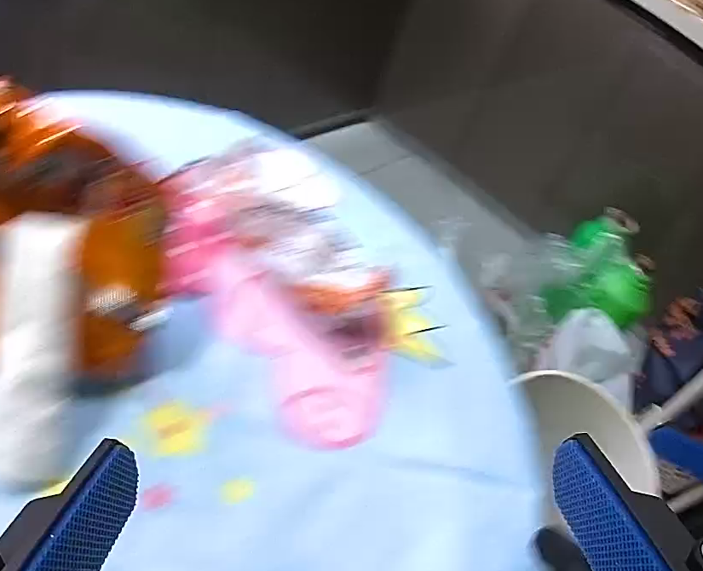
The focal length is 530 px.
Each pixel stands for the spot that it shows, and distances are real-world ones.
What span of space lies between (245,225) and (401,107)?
4.460 feet

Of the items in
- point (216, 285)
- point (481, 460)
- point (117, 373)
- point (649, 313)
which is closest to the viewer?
point (117, 373)

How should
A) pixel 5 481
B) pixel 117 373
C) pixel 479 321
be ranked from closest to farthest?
1. pixel 5 481
2. pixel 117 373
3. pixel 479 321

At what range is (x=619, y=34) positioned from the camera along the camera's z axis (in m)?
1.02

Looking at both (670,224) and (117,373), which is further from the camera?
(670,224)

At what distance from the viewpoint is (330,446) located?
0.26m

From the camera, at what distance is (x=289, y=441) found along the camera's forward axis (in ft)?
0.82

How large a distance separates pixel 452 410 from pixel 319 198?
183 millimetres

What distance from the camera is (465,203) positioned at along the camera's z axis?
58.86 inches

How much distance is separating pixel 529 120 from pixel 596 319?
63.2cm

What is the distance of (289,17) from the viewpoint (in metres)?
1.07

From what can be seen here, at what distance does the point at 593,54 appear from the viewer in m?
1.09

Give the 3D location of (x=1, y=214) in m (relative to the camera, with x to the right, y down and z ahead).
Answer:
(-0.160, -0.034, 0.199)

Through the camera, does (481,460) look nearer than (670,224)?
Yes

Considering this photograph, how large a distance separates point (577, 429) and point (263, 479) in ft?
1.26

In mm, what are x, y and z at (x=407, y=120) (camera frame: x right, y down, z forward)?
(174, -510, 1559)

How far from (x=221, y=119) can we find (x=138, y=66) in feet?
1.96

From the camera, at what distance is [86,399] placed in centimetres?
23.1

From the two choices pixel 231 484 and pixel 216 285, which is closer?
pixel 231 484

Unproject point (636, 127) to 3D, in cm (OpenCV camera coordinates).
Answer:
(69.5, -39.0, 110.1)

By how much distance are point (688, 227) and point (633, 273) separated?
0.39m

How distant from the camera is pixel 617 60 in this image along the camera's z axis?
41.69 inches

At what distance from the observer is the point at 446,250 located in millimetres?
962
